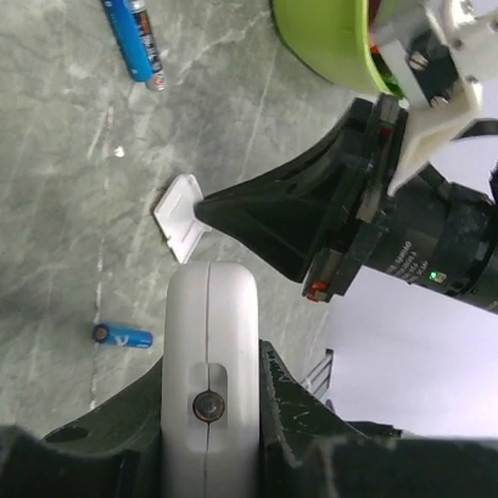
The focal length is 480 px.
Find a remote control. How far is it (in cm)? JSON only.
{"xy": [211, 485], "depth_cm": 7.4}
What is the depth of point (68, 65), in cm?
19.7
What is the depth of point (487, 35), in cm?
17.0
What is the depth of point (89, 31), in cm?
20.4
